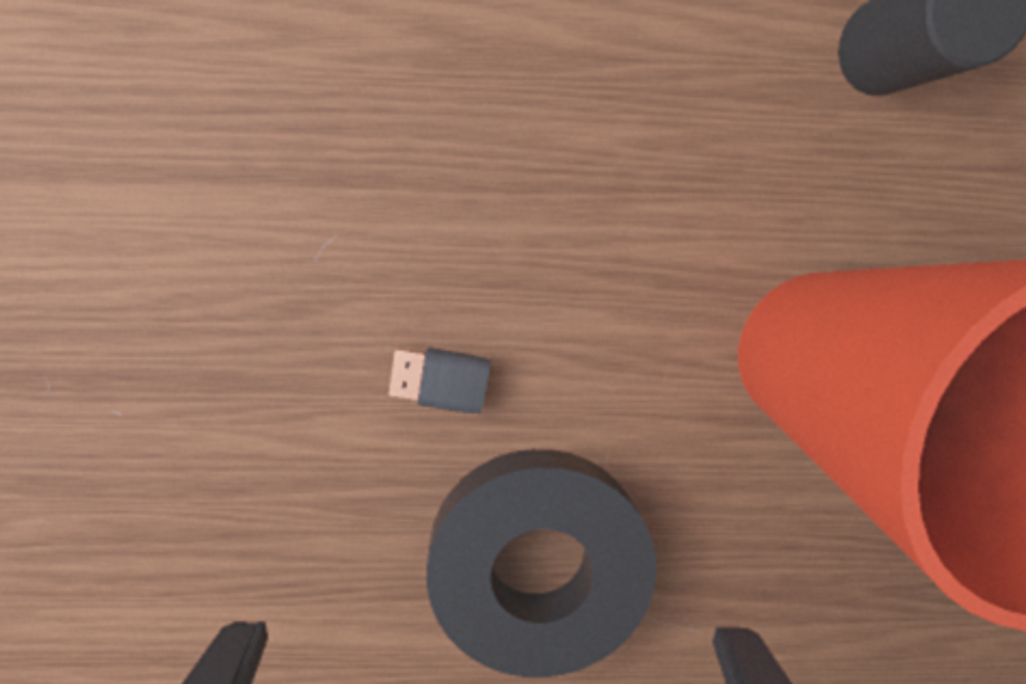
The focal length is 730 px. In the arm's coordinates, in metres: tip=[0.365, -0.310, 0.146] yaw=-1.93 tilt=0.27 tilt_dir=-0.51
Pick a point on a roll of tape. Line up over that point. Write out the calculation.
Roll of tape: pixel (559, 613)
Where the gripper would land: (480, 453)
Offset right in the image ≈ 0.025 m
Offset up in the image ≈ -0.049 m
Image right, in the arm's axes = (cos(yaw), sin(yaw)) = (cos(-1.93), sin(-1.93)) = (-0.352, -0.936)
Image up, in the arm's axes = (-sin(yaw), cos(yaw)) = (0.936, -0.352)
Move = offset right * image right + offset up * image up = 0.025 * (-0.352, -0.936) + (-0.049) * (0.936, -0.352) = (-0.055, -0.006) m
Target = tip + move = (0.365, -0.310) + (-0.055, -0.006) = (0.310, -0.316) m
Distance to move = sqrt((-0.055)^2 + (-0.006)^2) = 0.055 m
Lined up before the move (within 0.02 m)? 0.055 >= 0.02, so no
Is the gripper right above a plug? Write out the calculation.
Plug: pixel (440, 379)
Where the gripper would land: (480, 453)
Offset right in the image ≈ -0.013 m
Offset up in the image ≈ 0.025 m
Image right, in the arm's axes = (cos(yaw), sin(yaw)) = (cos(-1.93), sin(-1.93)) = (-0.352, -0.936)
Image up, in the arm's axes = (-sin(yaw), cos(yaw)) = (0.936, -0.352)
Move = offset right * image right + offset up * image up = -0.013 * (-0.352, -0.936) + 0.025 * (0.936, -0.352) = (0.028, 0.003) m
Target = tip + move = (0.365, -0.310) + (0.028, 0.003) = (0.393, -0.307) m
Distance to move = sqrt(0.028^2 + 0.003^2) = 0.028 m
Lined up (within 0.02 m)? 0.028 >= 0.02, so no
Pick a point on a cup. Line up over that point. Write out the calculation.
Cup: pixel (884, 390)
Where the gripper would land: (480, 453)
Offset right in the image ≈ 0.073 m
Offset up in the image ≈ 0.042 m
Image right, in the arm's axes = (cos(yaw), sin(yaw)) = (cos(-1.93), sin(-1.93)) = (-0.352, -0.936)
Image up, in the arm's axes = (-sin(yaw), cos(yaw)) = (0.936, -0.352)
Move = offset right * image right + offset up * image up = 0.073 * (-0.352, -0.936) + 0.042 * (0.936, -0.352) = (0.014, -0.083) m
Target = tip + move = (0.365, -0.310) + (0.014, -0.083) = (0.379, -0.393) m
Distance to move = sqrt(0.014^2 + (-0.083)^2) = 0.084 m
Lined up before the move (within 0.02 m)? 0.084 >= 0.02, so no
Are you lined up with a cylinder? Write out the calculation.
Cylinder: pixel (927, 40)
Where the gripper would land: (480, 453)
Offset right in the image ≈ 0.103 m
Offset up in the image ≈ 0.113 m
Image right, in the arm's axes = (cos(yaw), sin(yaw)) = (cos(-1.93), sin(-1.93)) = (-0.352, -0.936)
Image up, in the arm's axes = (-sin(yaw), cos(yaw)) = (0.936, -0.352)
Move = offset right * image right + offset up * image up = 0.103 * (-0.352, -0.936) + 0.113 * (0.936, -0.352) = (0.070, -0.136) m
Target = tip + move = (0.365, -0.310) + (0.070, -0.136) = (0.435, -0.446) m
Distance to move = sqrt(0.070^2 + (-0.136)^2) = 0.153 m
Lined up (within 0.02 m)? 0.153 >= 0.02, so no
